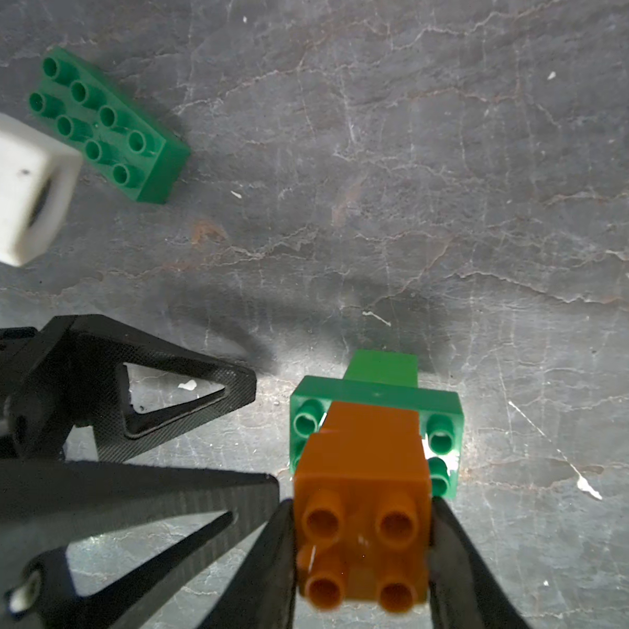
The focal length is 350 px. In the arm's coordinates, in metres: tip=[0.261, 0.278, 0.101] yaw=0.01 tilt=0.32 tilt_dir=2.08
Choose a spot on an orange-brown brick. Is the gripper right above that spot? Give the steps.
Orange-brown brick: at (364, 486)
Spot straight below the gripper: (364, 514)
Error right in the picture ≈ 0.001 m
Error up in the picture ≈ 0.015 m
Picture right, in the arm's axes = (cos(yaw), sin(yaw)) = (cos(0.01), sin(0.01)) = (1.000, 0.010)
Picture up, in the arm's axes = (-sin(yaw), cos(yaw)) = (-0.010, 1.000)
Move = error right × picture right + error up × picture up = 0.001 × (1.000, 0.010) + 0.015 × (-0.010, 1.000) = (0.001, 0.015) m
Target = tip + move = (0.261, 0.278) + (0.001, 0.015) = (0.262, 0.293) m
Length of the move = √(0.001² + 0.015²) = 0.015 m
Lined up (within 0.02 m)? 0.015 < 0.02, so yes
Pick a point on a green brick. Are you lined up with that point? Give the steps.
Green brick: at (95, 119)
Spot straight below the gripper: (364, 514)
Error right in the picture ≈ -0.137 m
Error up in the picture ≈ 0.119 m
Picture right, in the arm's axes = (cos(yaw), sin(yaw)) = (cos(0.01), sin(0.01)) = (1.000, 0.010)
Picture up, in the arm's axes = (-sin(yaw), cos(yaw)) = (-0.010, 1.000)
Move = error right × picture right + error up × picture up = -0.137 × (1.000, 0.010) + 0.119 × (-0.010, 1.000) = (-0.138, 0.118) m
Target = tip + move = (0.261, 0.278) + (-0.138, 0.118) = (0.123, 0.396) m
Length of the move = √((-0.138)² + 0.118²) = 0.182 m
Lined up (within 0.02 m)? 0.182 ≥ 0.02, so no
